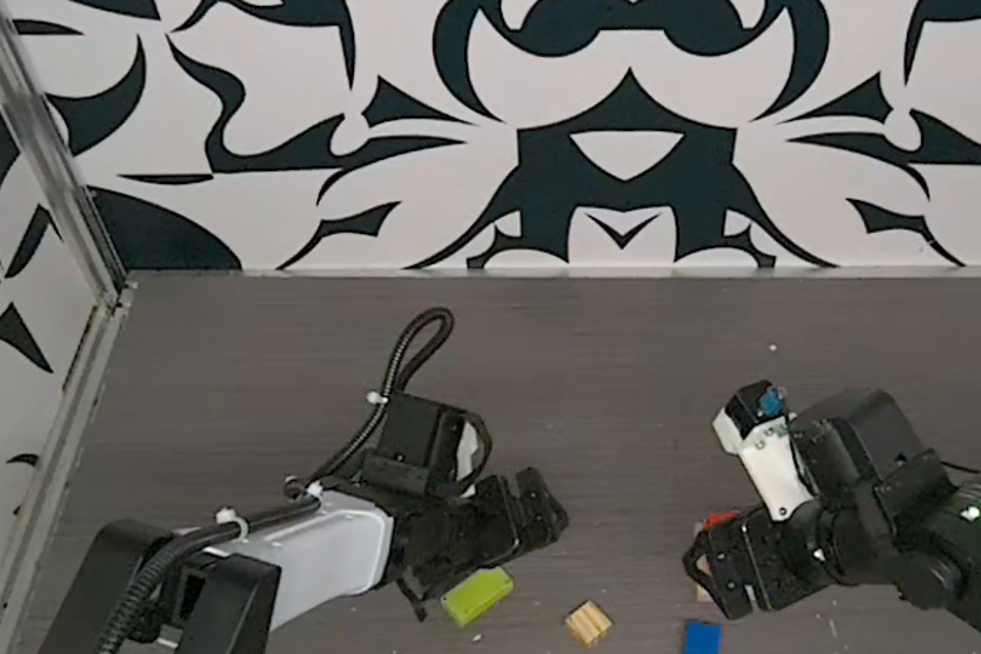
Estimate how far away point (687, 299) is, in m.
1.265
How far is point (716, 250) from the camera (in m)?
1.263
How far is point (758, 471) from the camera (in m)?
0.743
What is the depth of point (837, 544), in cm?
67.6
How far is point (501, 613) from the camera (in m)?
0.964
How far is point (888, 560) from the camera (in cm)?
60.1
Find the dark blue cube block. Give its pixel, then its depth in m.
(707, 641), 0.949 m
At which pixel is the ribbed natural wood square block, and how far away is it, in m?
(587, 621), 0.949 m
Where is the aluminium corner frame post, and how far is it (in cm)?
(73, 186), 116.7 cm
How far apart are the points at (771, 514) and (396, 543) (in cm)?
25.2
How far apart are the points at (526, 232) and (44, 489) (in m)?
0.580
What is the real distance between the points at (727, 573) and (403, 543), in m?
0.221
